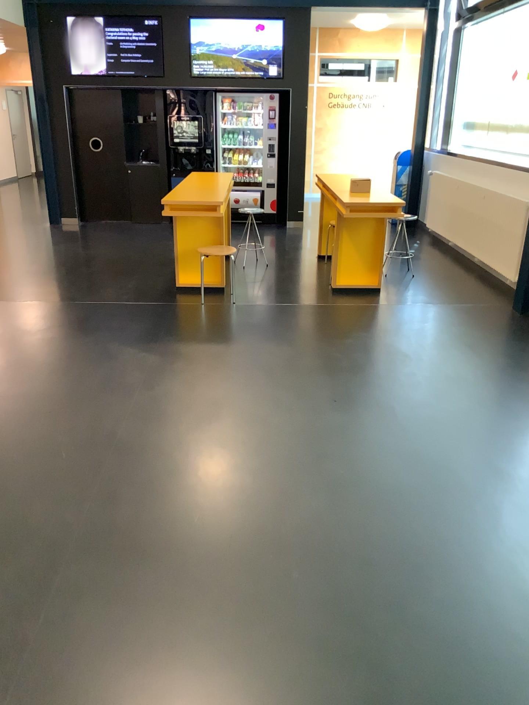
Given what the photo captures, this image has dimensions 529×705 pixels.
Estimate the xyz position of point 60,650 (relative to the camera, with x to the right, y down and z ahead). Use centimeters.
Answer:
(-63, 95, 182)

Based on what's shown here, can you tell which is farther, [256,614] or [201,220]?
[201,220]

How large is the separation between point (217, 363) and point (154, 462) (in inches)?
48.1

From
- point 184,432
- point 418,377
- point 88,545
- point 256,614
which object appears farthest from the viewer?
point 418,377

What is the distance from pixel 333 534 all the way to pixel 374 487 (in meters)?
0.39

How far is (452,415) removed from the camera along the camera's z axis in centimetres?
328

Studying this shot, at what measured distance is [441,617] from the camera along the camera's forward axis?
1958 mm

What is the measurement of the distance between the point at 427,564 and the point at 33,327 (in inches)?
135

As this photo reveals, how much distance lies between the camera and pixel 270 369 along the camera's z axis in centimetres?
386

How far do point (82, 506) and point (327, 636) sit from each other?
3.81ft

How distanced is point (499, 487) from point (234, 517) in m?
1.20

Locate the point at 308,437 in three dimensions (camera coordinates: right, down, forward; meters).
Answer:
(0.24, 0.48, 3.05)

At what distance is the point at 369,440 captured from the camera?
119 inches

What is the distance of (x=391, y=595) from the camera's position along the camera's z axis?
2.04 metres

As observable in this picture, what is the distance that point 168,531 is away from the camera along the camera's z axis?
7.70 feet

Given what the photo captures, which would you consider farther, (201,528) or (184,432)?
(184,432)

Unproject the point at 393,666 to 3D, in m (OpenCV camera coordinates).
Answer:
(0.40, 0.98, 1.78)

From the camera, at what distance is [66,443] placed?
2.94m

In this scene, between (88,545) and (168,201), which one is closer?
(88,545)

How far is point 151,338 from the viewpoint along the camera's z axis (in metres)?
4.31

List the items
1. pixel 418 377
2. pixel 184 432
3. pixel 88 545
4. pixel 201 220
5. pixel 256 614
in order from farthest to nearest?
pixel 201 220, pixel 418 377, pixel 184 432, pixel 88 545, pixel 256 614

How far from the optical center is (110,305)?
195 inches

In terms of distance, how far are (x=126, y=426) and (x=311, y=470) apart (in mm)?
1029
